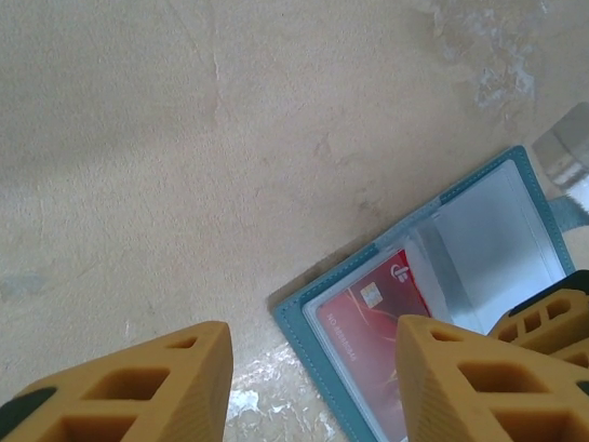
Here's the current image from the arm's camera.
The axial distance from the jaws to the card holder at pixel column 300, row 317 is 81 millimetres.
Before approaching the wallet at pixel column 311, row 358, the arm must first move 1 millimetre right and 92 millimetres down.
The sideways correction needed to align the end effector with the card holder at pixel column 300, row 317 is 4 millimetres left.
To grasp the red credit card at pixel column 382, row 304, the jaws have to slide right.
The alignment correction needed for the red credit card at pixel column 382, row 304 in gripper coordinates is 36 millimetres right and 76 millimetres down.
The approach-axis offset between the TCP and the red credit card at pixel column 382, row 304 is 94 millimetres.
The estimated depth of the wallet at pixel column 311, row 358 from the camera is 201 millimetres.
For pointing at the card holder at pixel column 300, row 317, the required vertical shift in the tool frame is down.
